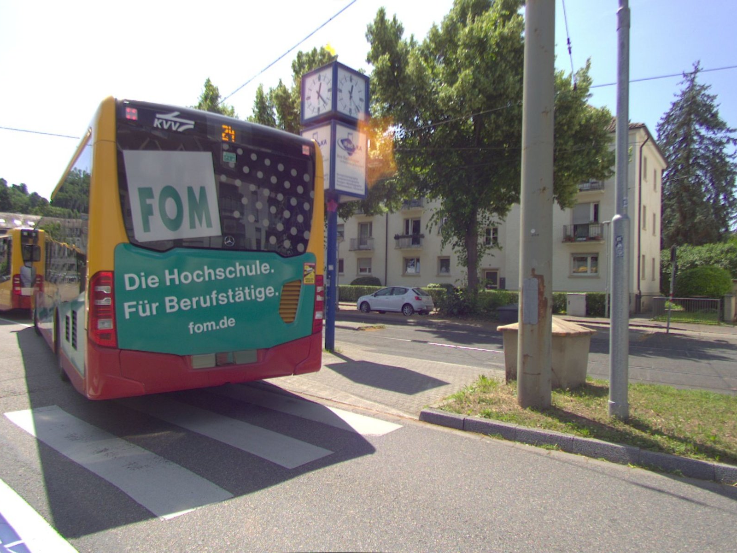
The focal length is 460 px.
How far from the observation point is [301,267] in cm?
512

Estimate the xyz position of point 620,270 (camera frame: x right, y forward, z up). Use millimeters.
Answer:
(2400, 4564, 55)

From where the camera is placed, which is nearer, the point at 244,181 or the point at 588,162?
the point at 244,181

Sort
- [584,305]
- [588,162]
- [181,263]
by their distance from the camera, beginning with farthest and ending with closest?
[584,305] → [588,162] → [181,263]

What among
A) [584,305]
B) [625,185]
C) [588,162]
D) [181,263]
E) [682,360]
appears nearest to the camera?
[181,263]

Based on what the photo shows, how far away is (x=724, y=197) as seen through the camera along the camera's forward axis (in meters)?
39.9

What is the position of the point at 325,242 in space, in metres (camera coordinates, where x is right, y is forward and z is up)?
(-0.51, 5.34, 0.39)

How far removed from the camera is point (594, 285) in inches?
1082

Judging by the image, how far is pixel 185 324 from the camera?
14.0 ft

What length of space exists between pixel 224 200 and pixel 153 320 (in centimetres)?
130

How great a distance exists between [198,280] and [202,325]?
42 cm

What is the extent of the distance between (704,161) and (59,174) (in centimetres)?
4779

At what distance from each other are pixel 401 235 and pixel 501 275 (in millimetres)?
7942

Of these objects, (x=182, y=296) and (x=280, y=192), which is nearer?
(x=182, y=296)

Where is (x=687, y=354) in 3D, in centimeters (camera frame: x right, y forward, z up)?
(778, 1174, -186)

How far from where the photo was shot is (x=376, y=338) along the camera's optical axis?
1272 centimetres

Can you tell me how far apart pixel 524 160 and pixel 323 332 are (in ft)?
9.49

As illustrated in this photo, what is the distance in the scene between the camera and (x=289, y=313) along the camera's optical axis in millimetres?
5051

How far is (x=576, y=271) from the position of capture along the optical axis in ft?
93.0

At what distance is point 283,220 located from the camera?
4957 mm

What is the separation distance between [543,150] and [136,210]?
4.09 meters

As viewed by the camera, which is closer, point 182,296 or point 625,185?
point 182,296

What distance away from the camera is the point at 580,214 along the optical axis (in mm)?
28175
